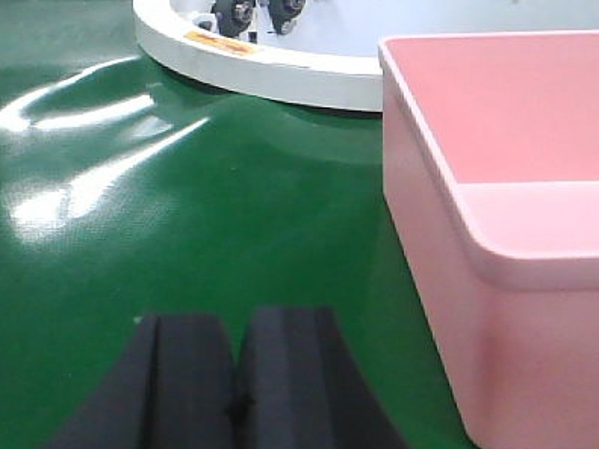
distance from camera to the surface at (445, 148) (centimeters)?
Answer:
48.3 centimeters
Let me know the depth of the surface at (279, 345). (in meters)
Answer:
0.106 meters
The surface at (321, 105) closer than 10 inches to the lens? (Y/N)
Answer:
N
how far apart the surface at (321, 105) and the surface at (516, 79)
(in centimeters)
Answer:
18.0 centimeters
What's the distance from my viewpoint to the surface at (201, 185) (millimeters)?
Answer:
499 millimeters
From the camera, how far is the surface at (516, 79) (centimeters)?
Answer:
46.6 centimeters
